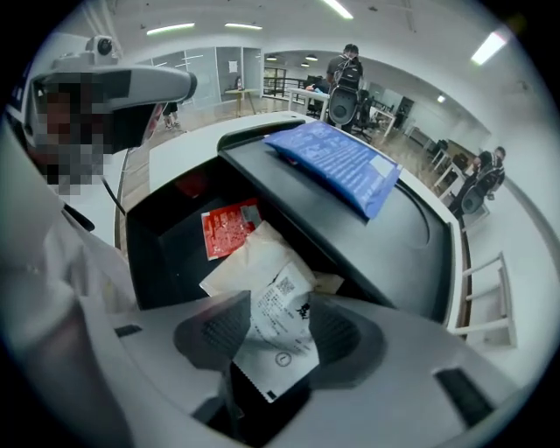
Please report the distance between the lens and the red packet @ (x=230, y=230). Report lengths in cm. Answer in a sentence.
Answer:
The distance from the camera to the red packet @ (x=230, y=230) is 13.8 cm.
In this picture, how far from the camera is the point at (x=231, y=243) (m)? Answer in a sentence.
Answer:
The estimated depth of the point at (x=231, y=243) from the camera is 0.131 m.
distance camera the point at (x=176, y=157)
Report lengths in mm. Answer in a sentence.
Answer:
The point at (x=176, y=157) appears at a camera distance of 233 mm.
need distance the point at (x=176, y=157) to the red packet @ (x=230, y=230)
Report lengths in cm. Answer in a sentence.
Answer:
The direct distance between the point at (x=176, y=157) and the red packet @ (x=230, y=230) works out to 26.4 cm.
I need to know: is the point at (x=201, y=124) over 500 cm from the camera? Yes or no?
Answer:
no
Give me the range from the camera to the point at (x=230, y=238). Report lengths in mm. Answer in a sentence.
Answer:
The point at (x=230, y=238) is at a depth of 134 mm.
